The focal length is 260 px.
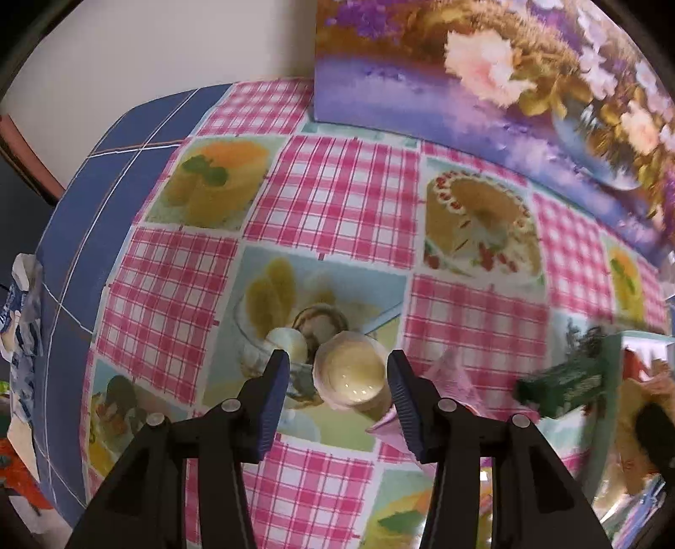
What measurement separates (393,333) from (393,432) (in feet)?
0.20

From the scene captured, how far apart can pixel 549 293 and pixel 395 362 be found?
16.2cm

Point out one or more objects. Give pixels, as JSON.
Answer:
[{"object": "pale jelly cup", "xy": [352, 373]}, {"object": "pink sachet", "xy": [451, 379]}, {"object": "green packet", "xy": [560, 386]}]

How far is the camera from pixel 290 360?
0.498ft

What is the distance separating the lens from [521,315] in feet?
0.51

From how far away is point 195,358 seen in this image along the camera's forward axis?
152 millimetres

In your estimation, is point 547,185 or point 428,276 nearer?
point 428,276

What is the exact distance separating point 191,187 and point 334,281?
16.4 cm

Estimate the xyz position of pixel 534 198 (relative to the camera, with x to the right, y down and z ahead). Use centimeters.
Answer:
(19.9, -9.2, 19.1)

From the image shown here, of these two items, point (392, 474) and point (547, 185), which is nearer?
point (392, 474)

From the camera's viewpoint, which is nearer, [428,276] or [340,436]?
[340,436]

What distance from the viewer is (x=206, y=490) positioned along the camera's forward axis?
43 millimetres

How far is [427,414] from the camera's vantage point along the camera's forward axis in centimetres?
7.3

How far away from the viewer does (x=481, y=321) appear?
0.16 meters

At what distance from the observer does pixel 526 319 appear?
0.509 feet

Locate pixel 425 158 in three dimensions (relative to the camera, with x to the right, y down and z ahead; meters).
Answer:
(0.080, -0.118, 0.203)

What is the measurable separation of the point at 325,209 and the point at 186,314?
12.6 centimetres

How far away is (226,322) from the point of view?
159mm
